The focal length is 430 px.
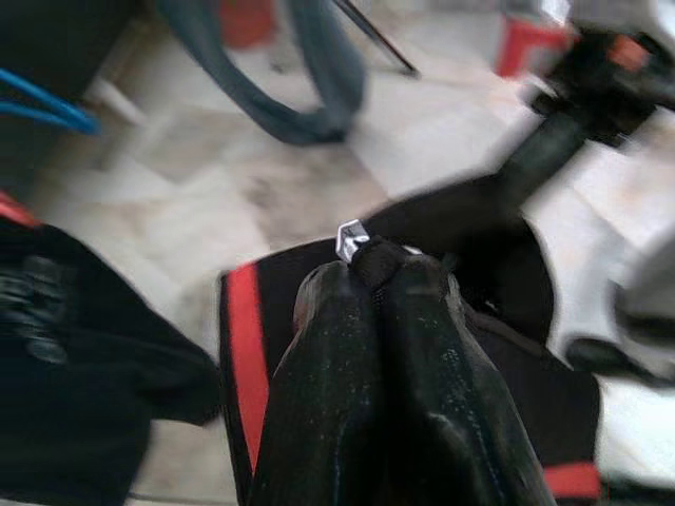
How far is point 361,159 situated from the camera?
1064 mm

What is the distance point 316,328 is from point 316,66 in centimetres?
86.1

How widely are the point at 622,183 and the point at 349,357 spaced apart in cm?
105.0

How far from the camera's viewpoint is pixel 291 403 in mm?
58

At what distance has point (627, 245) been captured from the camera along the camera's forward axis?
86.8cm

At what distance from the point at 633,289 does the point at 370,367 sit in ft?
1.52

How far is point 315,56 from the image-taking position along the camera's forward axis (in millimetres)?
824

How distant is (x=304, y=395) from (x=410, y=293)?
25 millimetres

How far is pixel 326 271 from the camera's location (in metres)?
0.09

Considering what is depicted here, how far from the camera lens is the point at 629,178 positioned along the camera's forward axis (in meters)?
0.91

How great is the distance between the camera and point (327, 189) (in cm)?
105.0

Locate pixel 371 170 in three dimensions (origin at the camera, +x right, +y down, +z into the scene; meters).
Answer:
(0.076, -0.190, 1.047)

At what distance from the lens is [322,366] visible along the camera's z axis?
5.9 cm

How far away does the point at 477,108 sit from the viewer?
1.03m

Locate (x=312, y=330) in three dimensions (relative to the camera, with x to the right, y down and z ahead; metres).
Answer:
(-0.004, 0.013, 0.066)

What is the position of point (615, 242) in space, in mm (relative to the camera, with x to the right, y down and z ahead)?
(566, -9, 874)
